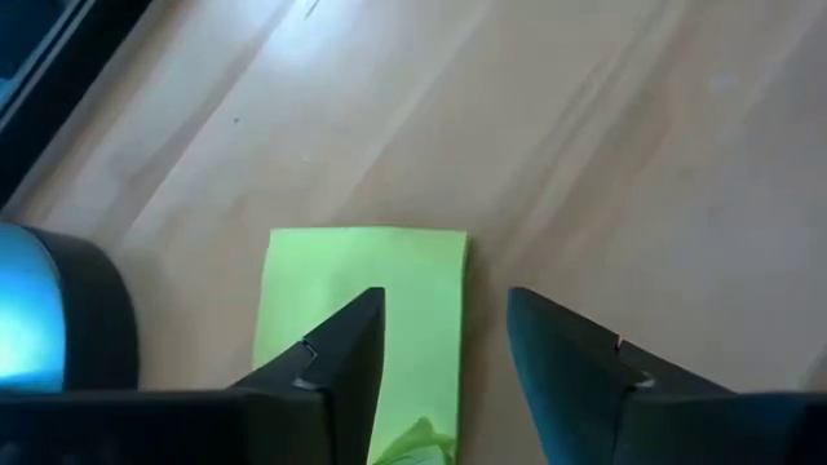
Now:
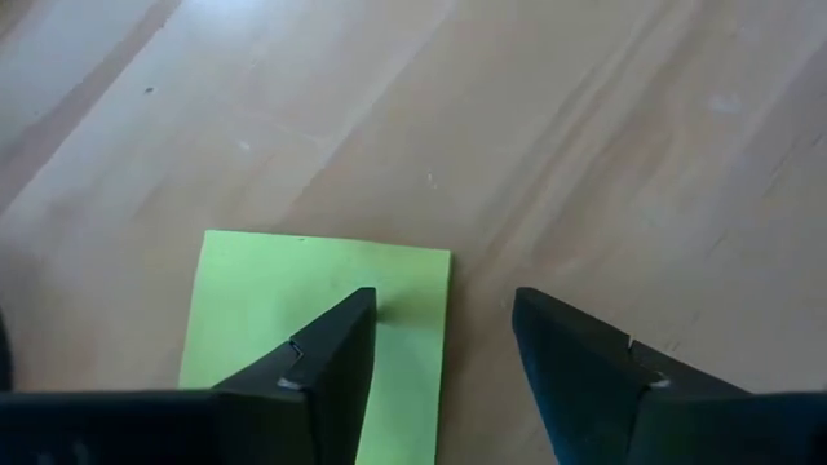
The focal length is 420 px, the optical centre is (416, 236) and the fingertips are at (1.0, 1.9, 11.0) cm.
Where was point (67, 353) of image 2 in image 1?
[176, 338]
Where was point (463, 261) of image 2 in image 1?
[484, 240]
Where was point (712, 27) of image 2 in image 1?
[703, 19]
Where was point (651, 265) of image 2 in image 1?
[652, 238]
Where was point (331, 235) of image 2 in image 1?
[374, 224]
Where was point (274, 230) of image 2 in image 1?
[329, 223]
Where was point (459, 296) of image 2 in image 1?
[482, 270]
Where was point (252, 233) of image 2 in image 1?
[309, 228]
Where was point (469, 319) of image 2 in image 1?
[492, 290]
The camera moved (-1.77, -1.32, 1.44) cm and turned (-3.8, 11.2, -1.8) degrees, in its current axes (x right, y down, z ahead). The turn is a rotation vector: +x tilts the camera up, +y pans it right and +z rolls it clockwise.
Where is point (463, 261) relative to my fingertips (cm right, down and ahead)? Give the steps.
Match in image 1: (484, 240)
Lens distortion: small
Corrected for the turn = (484, 240) rotated by (3.8, -11.2, 1.8) degrees = (402, 213)
Disparity in x = 402 - 463 = -61 px
Pixels from centre = 402 - 416 = -14 px
Depth = (focal length * move right - pixels from centre * move ahead) / disparity = (420 * (-1.77) - (-14) * 1.44) / (-61) = (-743.4 - (-20.16)) / (-61) = -723.24 / (-61) = 11.9 cm
Right of the camera = (x - centre x) * depth / focal length = (463 - 416) * 11.9 / 420 = 1.3 cm
Down from the camera = (y - centre y) * depth / focal length = (261 - 236) * 11.9 / 420 = 0.7 cm
From the fingertips = (right, down, depth) - fingertips = (1.3, 0.7, 11.9) - (1.0, 1.9, 11.0) = (0.3, -1.2, 0.9) cm
Would the fingertips close on that exact spot? maybe
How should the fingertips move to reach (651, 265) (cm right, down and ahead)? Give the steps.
Match in image 1: (652, 238)
Lens distortion: small
Corrected for the turn = (652, 238) rotated by (3.8, -11.2, 1.8) degrees = (554, 217)
Disparity in x = 554 - 651 = -97 px
Pixels from centre = 554 - 416 = 138 px
Depth = (focal length * move right - pixels from centre * move ahead) / disparity = (420 * (-1.77) - 138 * 1.44) / (-97) = (-743.4 - 198.72) / (-97) = -942.12 / (-97) = 9.7 cm
Right of the camera = (x - centre x) * depth / focal length = (651 - 416) * 9.7 / 420 = 5.4 cm
Down from the camera = (y - centre y) * depth / focal length = (265 - 236) * 9.7 / 420 = 0.7 cm
From the fingertips = (right, down, depth) - fingertips = (5.4, 0.7, 9.7) - (1.0, 1.9, 11.0) = (4.4, -1.2, -1.3) cm
Would the fingertips close on that exact spot? maybe
